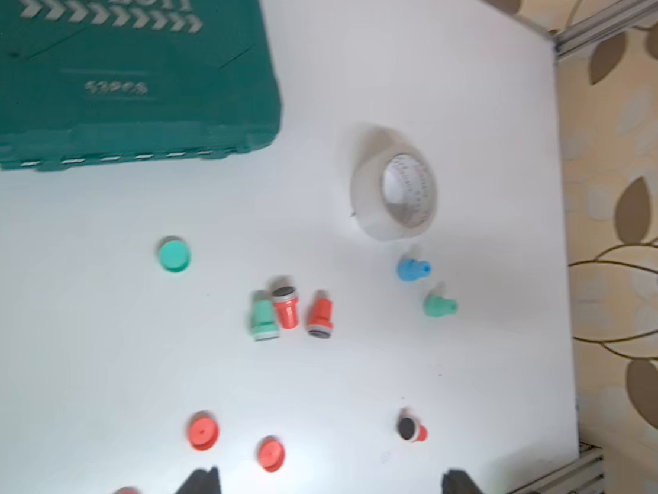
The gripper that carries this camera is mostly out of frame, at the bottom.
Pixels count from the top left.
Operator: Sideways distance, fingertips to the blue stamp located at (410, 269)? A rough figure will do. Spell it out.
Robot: right: ten centimetres
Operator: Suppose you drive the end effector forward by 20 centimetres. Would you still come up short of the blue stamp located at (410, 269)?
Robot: yes
